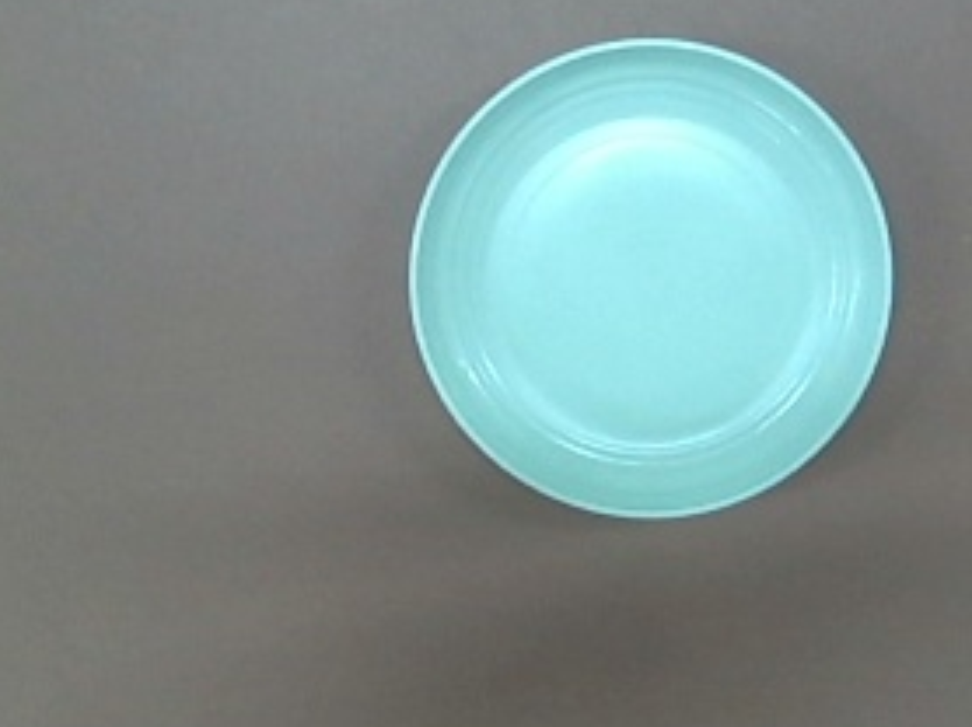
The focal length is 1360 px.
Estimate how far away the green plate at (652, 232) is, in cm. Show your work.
Actual size ≈ 19.6 cm
Edges: (410, 277), (889, 277)
Apparent size = 889 - 410 = 479 px
Distance = focal length × actual size / apparent size = 1360 × 19.6 / 479 = 55.6 cm
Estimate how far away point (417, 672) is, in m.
0.604
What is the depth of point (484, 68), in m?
0.564
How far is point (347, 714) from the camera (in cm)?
60.7
